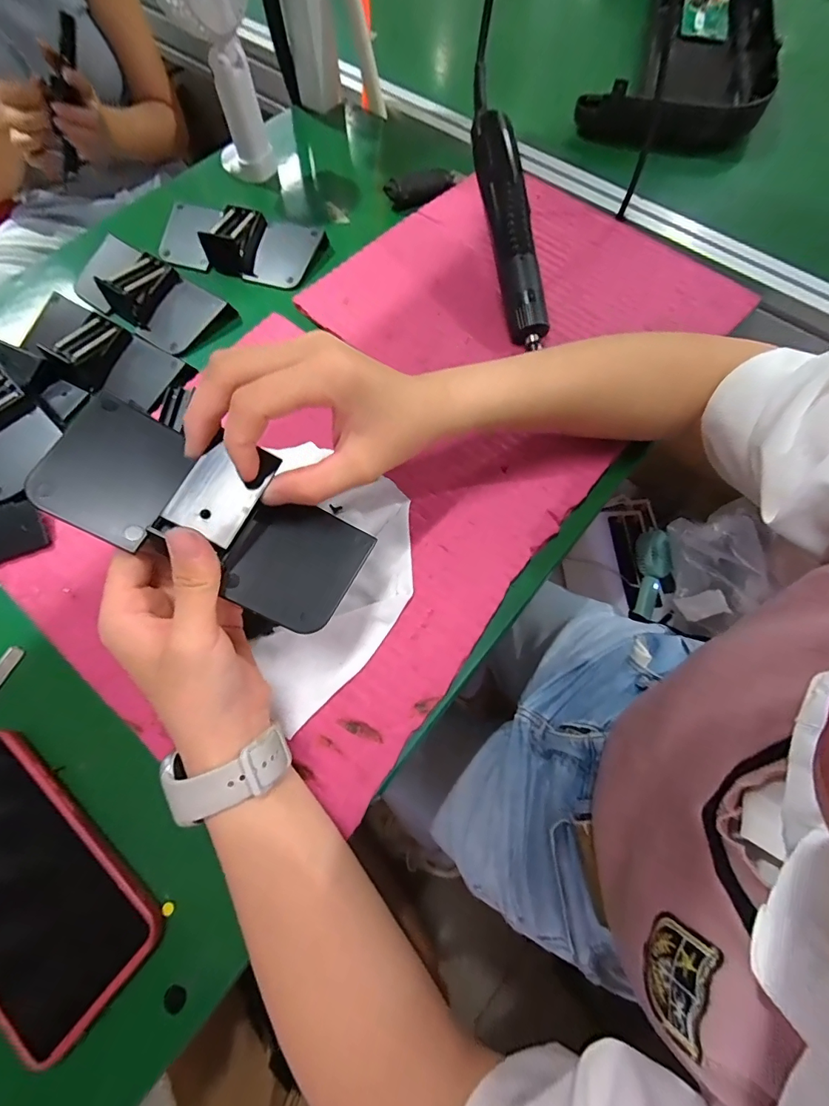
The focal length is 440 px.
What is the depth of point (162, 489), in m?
0.220
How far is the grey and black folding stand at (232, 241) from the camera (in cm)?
44.6
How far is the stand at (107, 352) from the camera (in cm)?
39.2
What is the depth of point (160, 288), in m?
0.406
